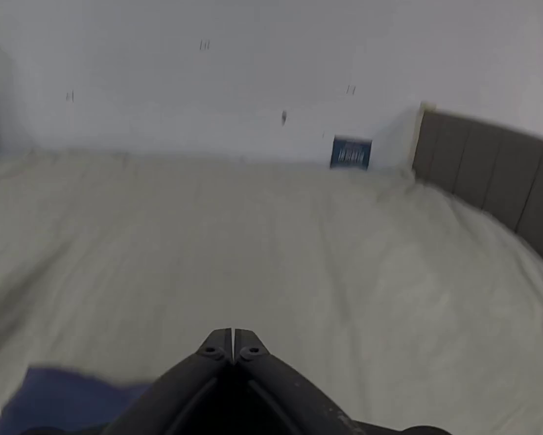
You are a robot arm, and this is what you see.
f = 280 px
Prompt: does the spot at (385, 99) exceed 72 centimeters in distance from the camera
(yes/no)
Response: yes

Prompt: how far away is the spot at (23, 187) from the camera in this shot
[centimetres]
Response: 58.0

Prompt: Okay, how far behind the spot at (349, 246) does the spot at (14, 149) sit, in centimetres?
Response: 50.9

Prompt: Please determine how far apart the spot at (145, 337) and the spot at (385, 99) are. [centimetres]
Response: 120.2

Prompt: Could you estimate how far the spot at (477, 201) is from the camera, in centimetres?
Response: 68.2

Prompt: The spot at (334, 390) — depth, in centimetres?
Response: 25.3

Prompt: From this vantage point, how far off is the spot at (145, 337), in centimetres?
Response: 27.6

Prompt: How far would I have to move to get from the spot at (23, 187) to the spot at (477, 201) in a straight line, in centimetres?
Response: 132.4

